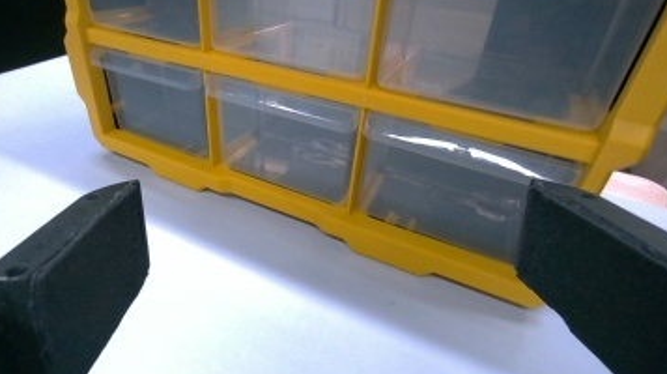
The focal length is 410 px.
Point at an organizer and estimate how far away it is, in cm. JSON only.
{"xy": [355, 85], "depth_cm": 24.3}
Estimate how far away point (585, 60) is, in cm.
18.7
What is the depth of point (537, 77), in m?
0.20
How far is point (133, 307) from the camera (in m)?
0.25
